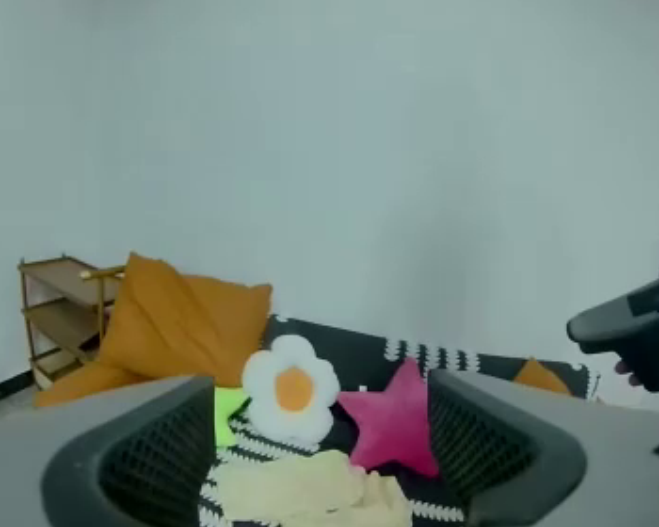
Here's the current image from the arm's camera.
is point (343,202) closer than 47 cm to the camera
No.
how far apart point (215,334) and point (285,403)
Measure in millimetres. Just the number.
336
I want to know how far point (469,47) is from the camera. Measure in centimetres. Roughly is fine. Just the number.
73
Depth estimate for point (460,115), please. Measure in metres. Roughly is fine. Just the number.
0.81
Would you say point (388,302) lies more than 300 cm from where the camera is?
No.
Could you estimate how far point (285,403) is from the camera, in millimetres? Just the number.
902
